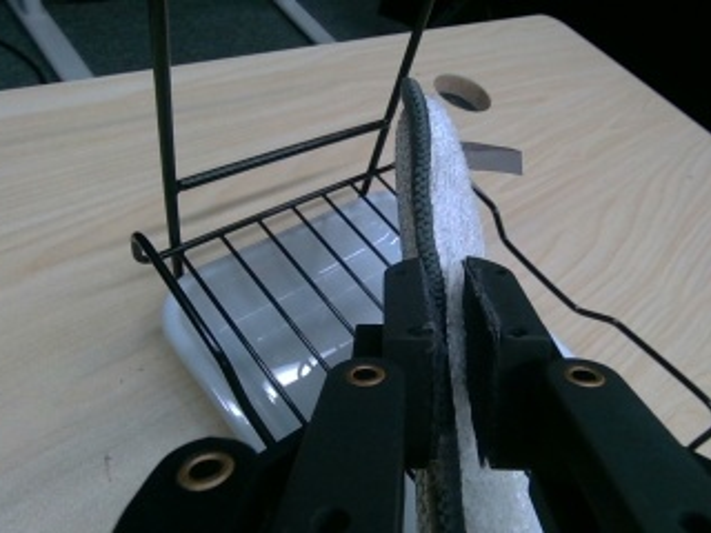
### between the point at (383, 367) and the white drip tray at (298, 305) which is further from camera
the white drip tray at (298, 305)

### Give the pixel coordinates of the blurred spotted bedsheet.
blurred spotted bedsheet not found

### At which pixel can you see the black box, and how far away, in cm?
not in the image

